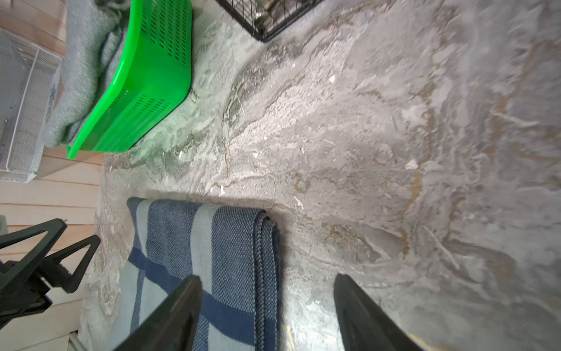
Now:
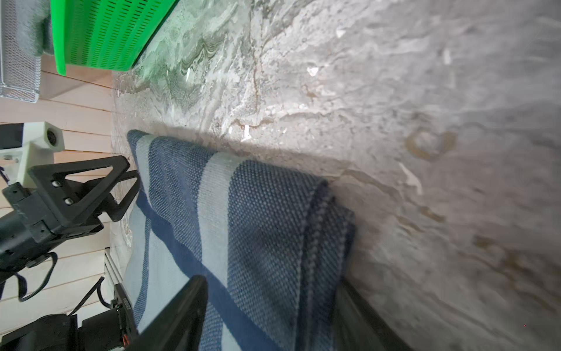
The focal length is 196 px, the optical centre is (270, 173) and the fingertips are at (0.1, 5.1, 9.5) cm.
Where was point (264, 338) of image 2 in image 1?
[237, 313]
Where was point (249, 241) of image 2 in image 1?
[225, 252]
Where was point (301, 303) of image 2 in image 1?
[256, 276]
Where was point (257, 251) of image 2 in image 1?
[230, 256]
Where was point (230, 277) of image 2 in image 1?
[213, 283]
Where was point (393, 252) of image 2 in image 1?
[297, 241]
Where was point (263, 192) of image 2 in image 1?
[231, 220]
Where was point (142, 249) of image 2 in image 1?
[132, 302]
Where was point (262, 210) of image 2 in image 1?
[231, 230]
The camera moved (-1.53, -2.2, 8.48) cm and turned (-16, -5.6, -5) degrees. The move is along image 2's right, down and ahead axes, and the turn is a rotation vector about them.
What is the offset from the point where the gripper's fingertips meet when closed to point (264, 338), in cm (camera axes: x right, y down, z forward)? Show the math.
Same point in image 1: (237, 313)
Lens distortion: small
Without the rotation = (237, 313) rotated by (16, 5.6, 5) degrees = (252, 239)
Parallax in y = 239 - 338 = -99 px
Pixels from centre = 239 - 173 = 66 px
Depth = (focal length × move down - pixels from centre × move ahead) / parallax = (196 × (-2.2) - 66 × 8.48) / (-99) = (-431.2 - 559.68) / (-99) = -990.88 / (-99) = 10.0 cm
Right of the camera ≈ -0.3 cm
Down from the camera ≈ 7.8 cm
Offset = (right, down, depth) - fingertips = (-0.3, 7.8, 10.0) - (0.1, 5.1, 9.5) = (-0.4, 2.7, 0.5) cm
Between the fingers? no
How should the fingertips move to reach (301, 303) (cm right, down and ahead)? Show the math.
Same point in image 1: (256, 276)
Lens distortion: small
Without the rotation = (256, 276) rotated by (16, 5.6, 5) degrees = (270, 213)
Parallax in y = 213 - 303 = -90 px
Pixels from centre = 213 - 173 = 40 px
Depth = (focal length × move down - pixels from centre × move ahead) / parallax = (196 × (-2.2) - 40 × 8.48) / (-90) = (-431.2 - 339.2) / (-90) = -770.4 / (-90) = 8.6 cm
Right of the camera ≈ 1.4 cm
Down from the camera ≈ 5.3 cm
Offset = (right, down, depth) - fingertips = (1.4, 5.3, 8.6) - (0.1, 5.1, 9.5) = (1.3, 0.2, -0.9) cm
Between the fingers? yes
